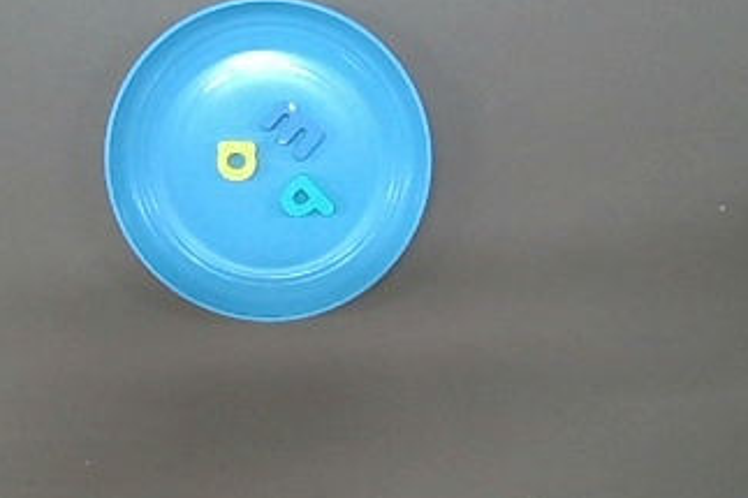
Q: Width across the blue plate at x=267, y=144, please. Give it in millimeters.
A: 196
